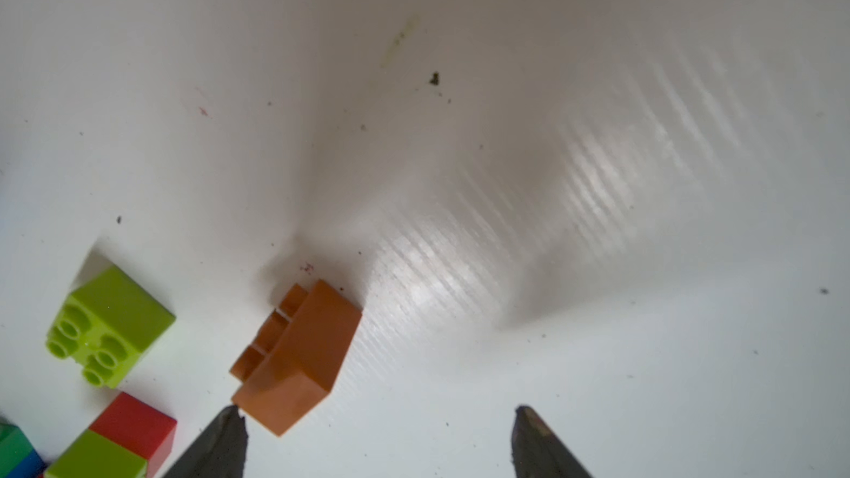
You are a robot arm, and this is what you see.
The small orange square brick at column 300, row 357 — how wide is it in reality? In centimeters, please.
2.8 centimeters
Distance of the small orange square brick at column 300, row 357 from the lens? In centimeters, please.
10.2 centimeters
